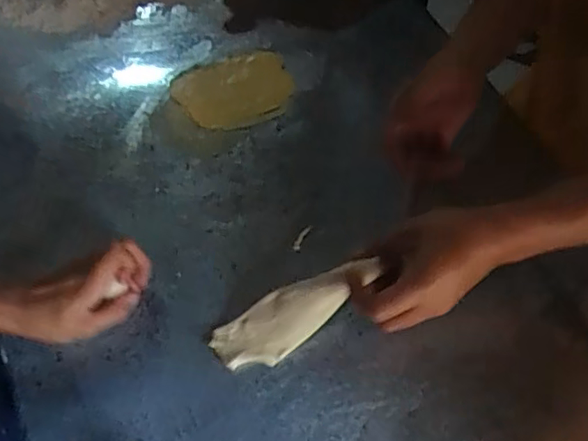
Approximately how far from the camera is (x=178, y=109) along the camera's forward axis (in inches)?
27.03

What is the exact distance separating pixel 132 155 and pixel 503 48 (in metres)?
0.499

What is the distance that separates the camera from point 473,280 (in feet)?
1.540

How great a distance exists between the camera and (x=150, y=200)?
627 mm

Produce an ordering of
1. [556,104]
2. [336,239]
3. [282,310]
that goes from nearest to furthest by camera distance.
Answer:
[282,310], [336,239], [556,104]

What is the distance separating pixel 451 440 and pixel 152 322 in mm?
302

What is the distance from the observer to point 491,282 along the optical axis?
57.9cm

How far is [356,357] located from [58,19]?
0.625 m

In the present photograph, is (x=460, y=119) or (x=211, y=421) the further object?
(x=460, y=119)

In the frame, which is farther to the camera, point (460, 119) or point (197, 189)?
point (197, 189)

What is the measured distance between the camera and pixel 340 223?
0.595 meters

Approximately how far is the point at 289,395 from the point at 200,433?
0.288ft

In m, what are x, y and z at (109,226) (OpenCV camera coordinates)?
(-0.204, 0.006, 0.614)

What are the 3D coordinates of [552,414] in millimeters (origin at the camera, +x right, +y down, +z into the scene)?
(239, 179, 516)

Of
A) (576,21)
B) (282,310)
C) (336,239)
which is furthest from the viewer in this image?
(576,21)

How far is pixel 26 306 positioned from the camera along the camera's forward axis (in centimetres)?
50.0

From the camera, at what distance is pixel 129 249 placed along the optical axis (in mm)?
534

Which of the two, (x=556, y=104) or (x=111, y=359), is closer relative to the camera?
(x=111, y=359)

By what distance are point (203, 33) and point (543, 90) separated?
464 mm

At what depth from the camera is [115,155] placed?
0.662m

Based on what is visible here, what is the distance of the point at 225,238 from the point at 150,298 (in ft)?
0.333

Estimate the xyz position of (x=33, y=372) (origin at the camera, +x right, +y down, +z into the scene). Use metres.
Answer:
(-0.249, 0.145, 0.528)

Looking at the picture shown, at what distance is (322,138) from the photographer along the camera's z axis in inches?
25.94
